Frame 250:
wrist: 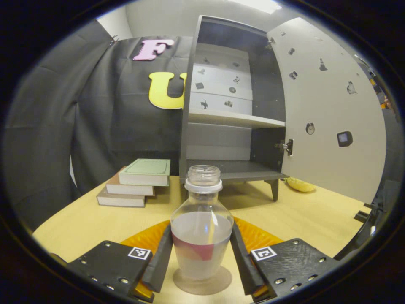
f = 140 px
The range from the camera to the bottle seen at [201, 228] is 4 inches.
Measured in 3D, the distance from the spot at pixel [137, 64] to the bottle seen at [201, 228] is 44 inches.
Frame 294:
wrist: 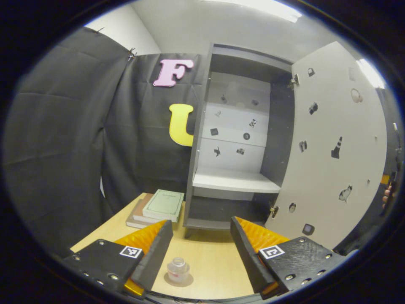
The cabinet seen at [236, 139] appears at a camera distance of 29 inches.
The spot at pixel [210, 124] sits 29 inches from the camera.
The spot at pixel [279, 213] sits 16 inches from the camera.
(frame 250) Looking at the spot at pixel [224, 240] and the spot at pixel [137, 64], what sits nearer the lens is the spot at pixel [224, 240].
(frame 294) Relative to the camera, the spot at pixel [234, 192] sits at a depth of 30 inches.
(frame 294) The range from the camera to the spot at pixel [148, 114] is 35 inches.
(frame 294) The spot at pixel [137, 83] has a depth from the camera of 34 inches.
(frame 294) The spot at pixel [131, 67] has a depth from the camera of 33 inches.
